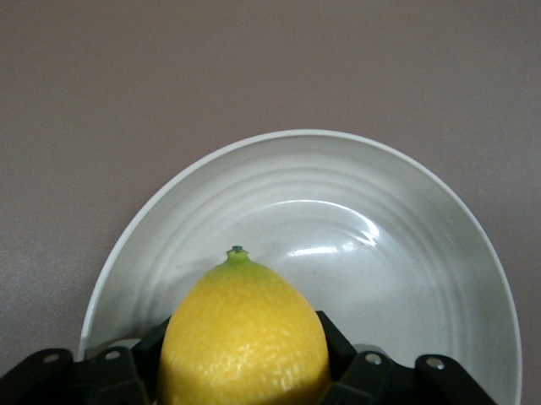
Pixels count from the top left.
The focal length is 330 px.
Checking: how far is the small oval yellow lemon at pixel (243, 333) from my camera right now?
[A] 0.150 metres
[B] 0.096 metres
B

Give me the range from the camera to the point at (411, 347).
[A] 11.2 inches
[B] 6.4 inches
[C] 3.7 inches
B

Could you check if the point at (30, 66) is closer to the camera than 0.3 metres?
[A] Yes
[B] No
A

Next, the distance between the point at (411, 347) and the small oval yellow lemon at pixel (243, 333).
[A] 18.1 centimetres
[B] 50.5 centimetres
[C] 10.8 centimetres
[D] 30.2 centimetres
C

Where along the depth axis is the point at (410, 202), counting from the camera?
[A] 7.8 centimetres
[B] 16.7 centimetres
B

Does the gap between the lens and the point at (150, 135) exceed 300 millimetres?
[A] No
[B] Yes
A

